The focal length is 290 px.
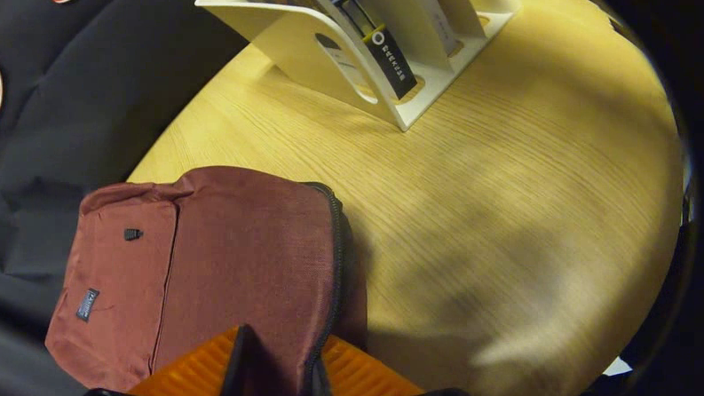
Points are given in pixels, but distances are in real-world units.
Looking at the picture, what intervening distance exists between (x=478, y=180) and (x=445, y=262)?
78 millimetres

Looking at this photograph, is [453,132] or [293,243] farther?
[453,132]

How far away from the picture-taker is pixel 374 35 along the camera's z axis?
0.601ft

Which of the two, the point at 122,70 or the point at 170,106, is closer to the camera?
the point at 122,70

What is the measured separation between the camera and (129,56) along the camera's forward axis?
1.159 ft

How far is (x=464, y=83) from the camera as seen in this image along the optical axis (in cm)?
25.8

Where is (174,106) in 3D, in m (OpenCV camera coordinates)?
(-0.374, -0.245, 0.509)

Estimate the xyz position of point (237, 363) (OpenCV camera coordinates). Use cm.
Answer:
(-4.1, 7.6, 8.9)

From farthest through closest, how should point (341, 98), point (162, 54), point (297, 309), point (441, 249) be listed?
point (162, 54) → point (341, 98) → point (441, 249) → point (297, 309)

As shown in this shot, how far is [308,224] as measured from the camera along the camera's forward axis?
15.4cm

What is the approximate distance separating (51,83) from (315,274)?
1.963ft

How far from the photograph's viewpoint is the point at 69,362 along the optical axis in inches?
5.26

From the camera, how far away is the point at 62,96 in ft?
0.95

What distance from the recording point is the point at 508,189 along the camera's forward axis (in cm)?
20.4

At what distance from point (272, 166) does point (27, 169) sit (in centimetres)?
57.8

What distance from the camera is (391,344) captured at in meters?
0.19

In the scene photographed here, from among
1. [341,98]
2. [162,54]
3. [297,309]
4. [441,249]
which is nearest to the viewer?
[297,309]

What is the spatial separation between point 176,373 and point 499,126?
29.3cm

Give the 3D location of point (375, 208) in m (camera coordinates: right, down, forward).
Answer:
(0.021, 0.010, 0.245)

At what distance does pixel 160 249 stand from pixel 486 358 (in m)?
0.28

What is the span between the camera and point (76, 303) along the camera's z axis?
7.78 inches

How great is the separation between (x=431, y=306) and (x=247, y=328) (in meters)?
0.13

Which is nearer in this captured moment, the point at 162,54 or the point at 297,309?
the point at 297,309
